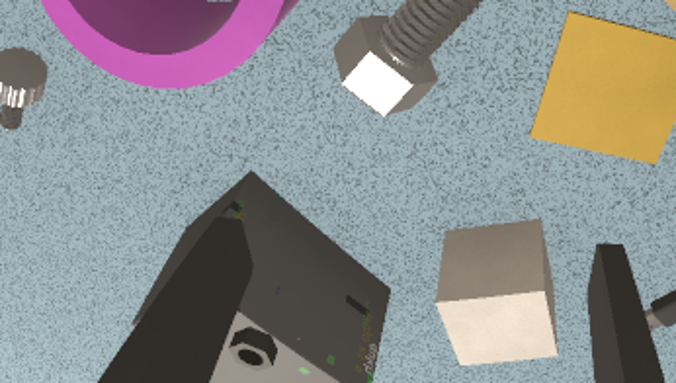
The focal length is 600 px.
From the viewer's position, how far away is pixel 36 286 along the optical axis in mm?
389

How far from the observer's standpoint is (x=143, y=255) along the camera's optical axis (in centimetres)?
33.2

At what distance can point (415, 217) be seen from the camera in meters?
0.266

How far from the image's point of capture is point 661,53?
7.45 inches

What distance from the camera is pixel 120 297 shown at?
36.6 cm

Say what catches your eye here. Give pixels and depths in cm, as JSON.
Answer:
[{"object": "nut", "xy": [254, 342], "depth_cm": 22.8}, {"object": "bolt", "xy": [428, 16], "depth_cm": 18.2}, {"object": "tile", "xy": [614, 88], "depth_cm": 20.3}]

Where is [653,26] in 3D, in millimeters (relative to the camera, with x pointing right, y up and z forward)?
(110, 59, 186)

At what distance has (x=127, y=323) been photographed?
0.382 metres

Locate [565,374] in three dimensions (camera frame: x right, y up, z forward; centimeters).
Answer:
(12.5, -10.7, 31.5)

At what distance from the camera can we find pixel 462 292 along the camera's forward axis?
233 millimetres

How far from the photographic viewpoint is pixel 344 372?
248mm
